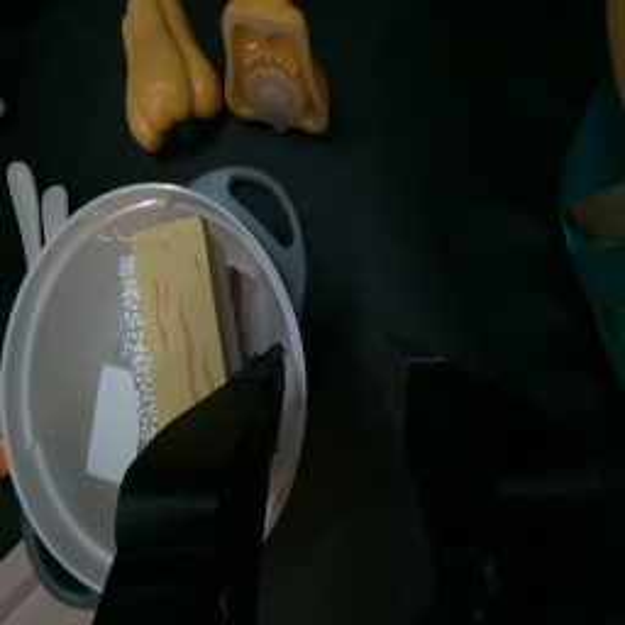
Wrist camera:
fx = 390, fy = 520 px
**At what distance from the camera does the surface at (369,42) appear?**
around 0.192 m

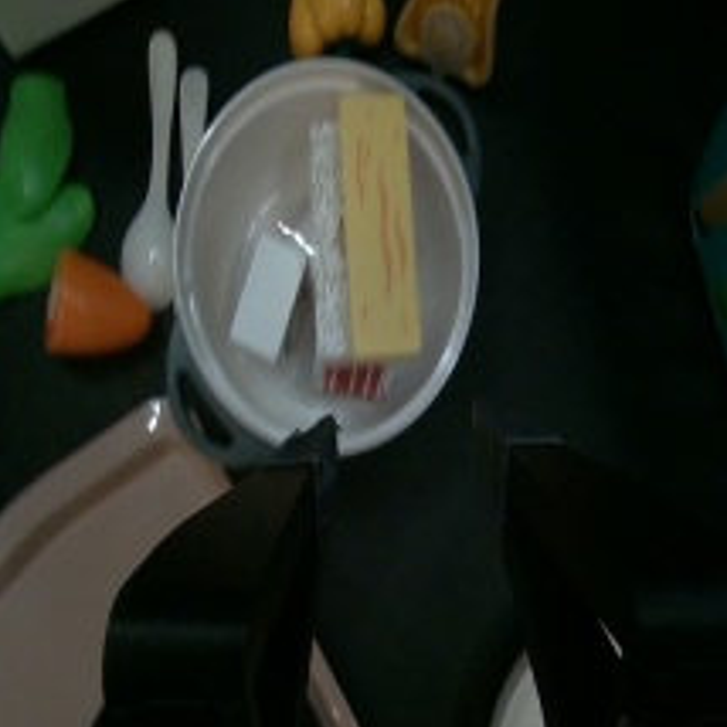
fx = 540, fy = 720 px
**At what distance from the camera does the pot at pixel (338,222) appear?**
around 0.201 m

